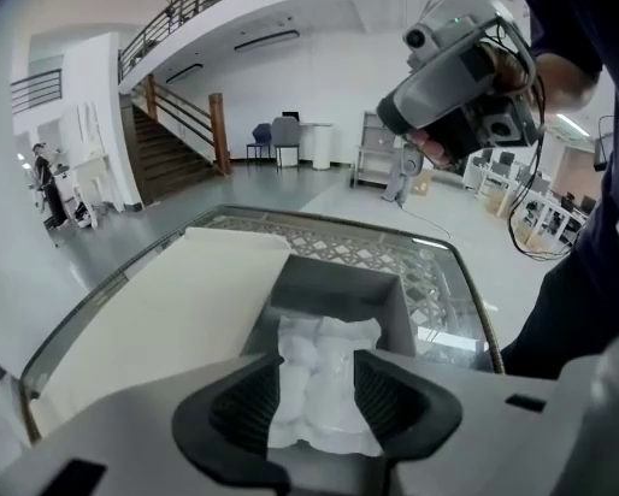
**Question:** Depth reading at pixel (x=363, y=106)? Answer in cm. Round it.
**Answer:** 244 cm

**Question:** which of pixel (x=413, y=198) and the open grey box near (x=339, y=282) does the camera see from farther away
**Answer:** Pixel (x=413, y=198)

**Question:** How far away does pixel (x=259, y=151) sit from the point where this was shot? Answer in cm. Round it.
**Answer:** 336 cm

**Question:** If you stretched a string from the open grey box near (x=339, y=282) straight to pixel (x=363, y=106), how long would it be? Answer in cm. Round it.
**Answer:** 331 cm

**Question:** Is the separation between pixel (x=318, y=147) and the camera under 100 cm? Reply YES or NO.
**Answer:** NO

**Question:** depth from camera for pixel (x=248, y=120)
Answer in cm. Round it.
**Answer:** 310 cm

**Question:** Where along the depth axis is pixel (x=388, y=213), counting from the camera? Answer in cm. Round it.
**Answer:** 207 cm

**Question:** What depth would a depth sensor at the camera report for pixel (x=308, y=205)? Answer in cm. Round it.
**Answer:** 147 cm

